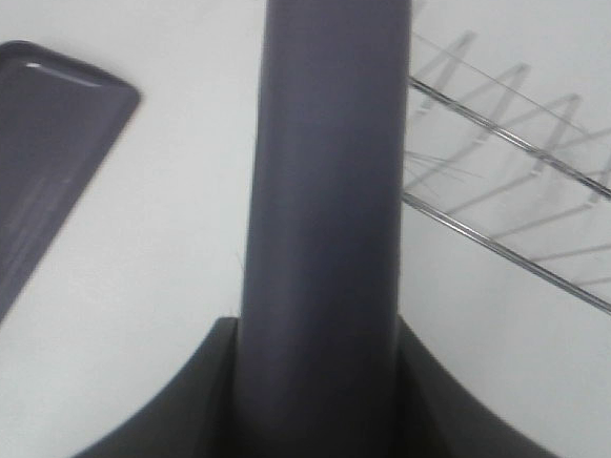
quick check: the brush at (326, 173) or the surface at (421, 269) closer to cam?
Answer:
The brush at (326, 173).
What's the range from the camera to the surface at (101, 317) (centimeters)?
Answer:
32.6 cm.
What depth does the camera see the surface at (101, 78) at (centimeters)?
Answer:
34.5 cm.
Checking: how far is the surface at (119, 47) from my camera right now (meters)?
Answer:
0.352 m.
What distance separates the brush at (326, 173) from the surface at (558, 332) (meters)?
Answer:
0.348 m.
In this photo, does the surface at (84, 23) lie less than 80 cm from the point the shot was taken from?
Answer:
Yes.
